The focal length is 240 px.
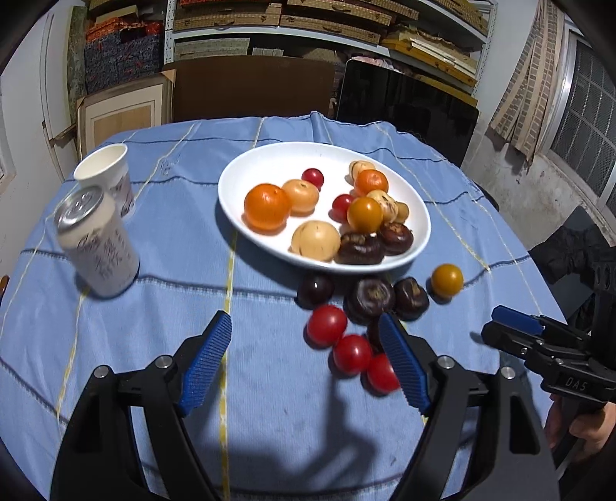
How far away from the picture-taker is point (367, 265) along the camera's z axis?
207mm

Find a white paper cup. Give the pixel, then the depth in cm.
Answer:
(108, 173), 17.0 cm

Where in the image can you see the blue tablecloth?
(173,293)

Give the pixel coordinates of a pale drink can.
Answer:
(98, 239)

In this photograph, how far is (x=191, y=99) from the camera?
0.909 metres

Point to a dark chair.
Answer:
[488,195]

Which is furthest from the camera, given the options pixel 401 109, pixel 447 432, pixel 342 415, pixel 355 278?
pixel 401 109

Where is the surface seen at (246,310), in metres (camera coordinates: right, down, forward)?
(-0.048, 0.046, 0.188)

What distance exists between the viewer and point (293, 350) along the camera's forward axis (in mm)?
172

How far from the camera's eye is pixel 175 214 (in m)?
0.246

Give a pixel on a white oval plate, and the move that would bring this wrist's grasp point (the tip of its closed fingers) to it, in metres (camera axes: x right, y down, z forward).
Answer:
(239,169), offset (-0.082, -0.141, 0.148)

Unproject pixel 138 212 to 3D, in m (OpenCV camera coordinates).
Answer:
(-0.209, -0.053, 0.241)

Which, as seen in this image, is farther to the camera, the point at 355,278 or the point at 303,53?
the point at 303,53

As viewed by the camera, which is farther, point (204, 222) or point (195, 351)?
point (204, 222)

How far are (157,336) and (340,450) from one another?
0.165 metres

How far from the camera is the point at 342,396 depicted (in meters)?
0.153

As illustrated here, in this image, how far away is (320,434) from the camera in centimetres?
13.2

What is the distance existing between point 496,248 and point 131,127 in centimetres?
147.8

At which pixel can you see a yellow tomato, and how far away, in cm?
(447,280), 20.9 cm

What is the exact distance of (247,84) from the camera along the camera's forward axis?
938mm

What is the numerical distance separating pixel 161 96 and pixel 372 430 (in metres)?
1.365

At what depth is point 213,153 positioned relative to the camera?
359 millimetres

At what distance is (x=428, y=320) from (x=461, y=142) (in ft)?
5.321
